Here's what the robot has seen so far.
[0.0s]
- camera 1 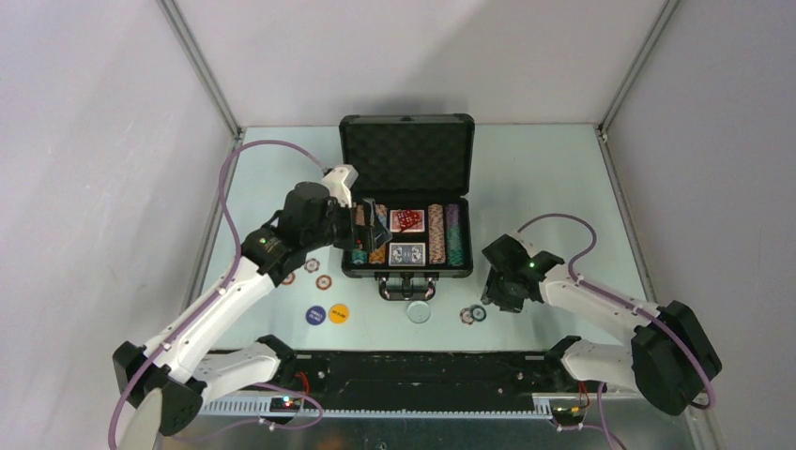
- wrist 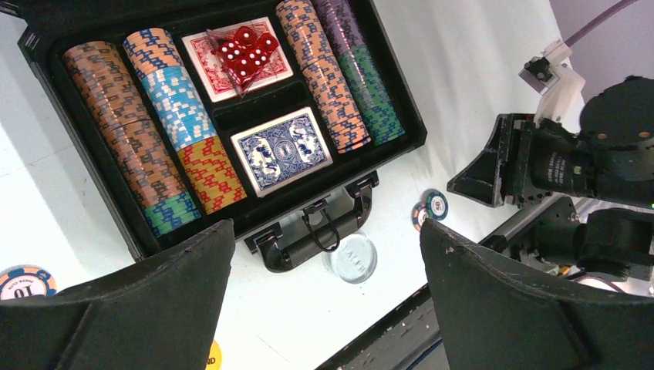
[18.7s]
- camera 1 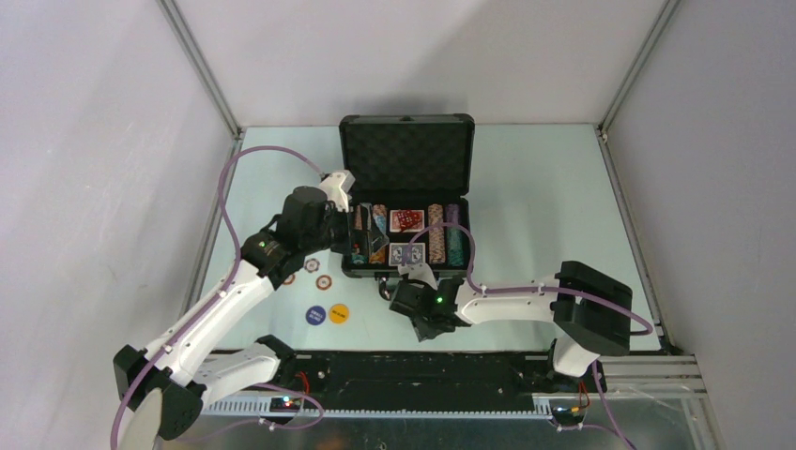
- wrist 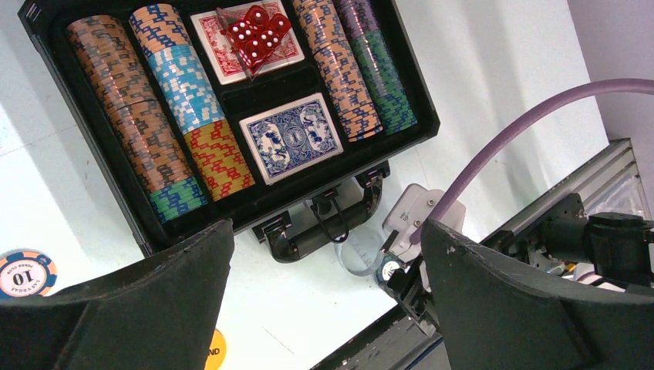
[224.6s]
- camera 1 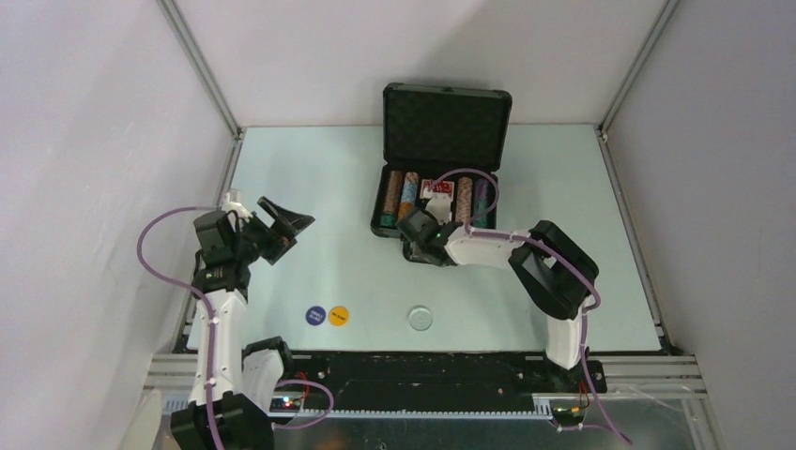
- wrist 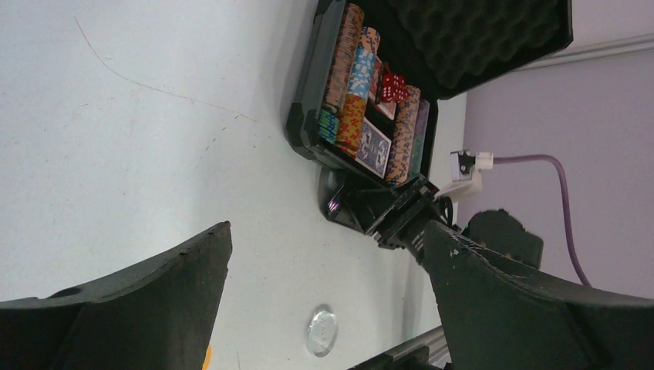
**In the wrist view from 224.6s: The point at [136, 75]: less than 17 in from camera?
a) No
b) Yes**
b) Yes

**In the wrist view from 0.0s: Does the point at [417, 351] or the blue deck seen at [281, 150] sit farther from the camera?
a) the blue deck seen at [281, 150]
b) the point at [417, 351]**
b) the point at [417, 351]

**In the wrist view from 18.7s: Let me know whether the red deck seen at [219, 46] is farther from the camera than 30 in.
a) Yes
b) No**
b) No

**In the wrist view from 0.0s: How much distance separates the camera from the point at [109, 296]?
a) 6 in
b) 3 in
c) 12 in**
b) 3 in

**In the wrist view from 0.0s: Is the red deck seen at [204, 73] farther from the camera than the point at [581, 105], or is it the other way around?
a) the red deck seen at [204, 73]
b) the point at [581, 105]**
b) the point at [581, 105]

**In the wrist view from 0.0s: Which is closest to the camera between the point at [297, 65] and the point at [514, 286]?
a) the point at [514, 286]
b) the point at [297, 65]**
a) the point at [514, 286]

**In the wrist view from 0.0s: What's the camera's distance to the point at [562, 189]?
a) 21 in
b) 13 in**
b) 13 in

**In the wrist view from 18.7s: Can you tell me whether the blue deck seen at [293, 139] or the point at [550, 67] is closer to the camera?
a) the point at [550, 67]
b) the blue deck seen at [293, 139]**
b) the blue deck seen at [293, 139]

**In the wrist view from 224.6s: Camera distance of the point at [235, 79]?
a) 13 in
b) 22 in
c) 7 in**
a) 13 in

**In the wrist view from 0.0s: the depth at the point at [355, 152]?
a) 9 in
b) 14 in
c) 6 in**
b) 14 in

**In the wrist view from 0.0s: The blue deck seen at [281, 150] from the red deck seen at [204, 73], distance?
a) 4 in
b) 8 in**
a) 4 in

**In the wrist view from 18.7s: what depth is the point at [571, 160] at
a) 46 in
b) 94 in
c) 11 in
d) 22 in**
d) 22 in

